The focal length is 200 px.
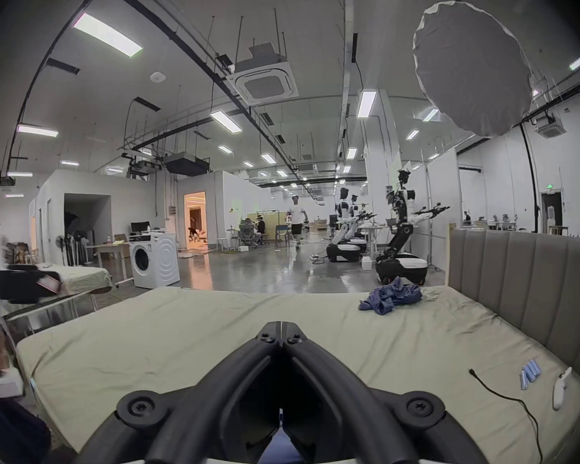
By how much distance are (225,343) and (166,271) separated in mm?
2740

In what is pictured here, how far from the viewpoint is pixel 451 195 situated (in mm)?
2218

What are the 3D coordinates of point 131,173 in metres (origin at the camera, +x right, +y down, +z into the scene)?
(-6.077, -2.362, 6.063)

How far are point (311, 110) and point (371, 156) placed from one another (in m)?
2.91

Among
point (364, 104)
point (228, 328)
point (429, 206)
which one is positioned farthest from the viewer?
point (364, 104)

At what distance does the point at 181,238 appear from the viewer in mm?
7661

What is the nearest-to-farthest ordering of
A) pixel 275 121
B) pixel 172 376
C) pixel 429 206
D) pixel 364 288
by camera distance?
1. pixel 172 376
2. pixel 364 288
3. pixel 429 206
4. pixel 275 121

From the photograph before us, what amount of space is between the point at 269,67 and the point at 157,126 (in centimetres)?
632.3

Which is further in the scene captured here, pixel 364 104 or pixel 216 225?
pixel 216 225

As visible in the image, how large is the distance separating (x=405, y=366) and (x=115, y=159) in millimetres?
10025

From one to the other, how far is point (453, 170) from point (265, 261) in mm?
4218

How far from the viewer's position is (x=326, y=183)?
8254 millimetres

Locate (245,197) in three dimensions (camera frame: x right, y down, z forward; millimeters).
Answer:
(-1863, -1461, 8246)

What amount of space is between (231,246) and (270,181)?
10.807 ft

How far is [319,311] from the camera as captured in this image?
35.10 inches

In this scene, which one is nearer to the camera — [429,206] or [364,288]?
[364,288]

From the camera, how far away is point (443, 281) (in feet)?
7.53

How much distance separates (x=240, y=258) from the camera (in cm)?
547.7

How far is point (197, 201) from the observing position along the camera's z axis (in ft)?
25.62

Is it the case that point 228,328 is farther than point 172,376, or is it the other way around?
point 228,328

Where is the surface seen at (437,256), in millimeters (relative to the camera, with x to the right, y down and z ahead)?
(2442, 368, 2790)

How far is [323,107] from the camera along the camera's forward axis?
6594mm

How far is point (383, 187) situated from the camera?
5842mm
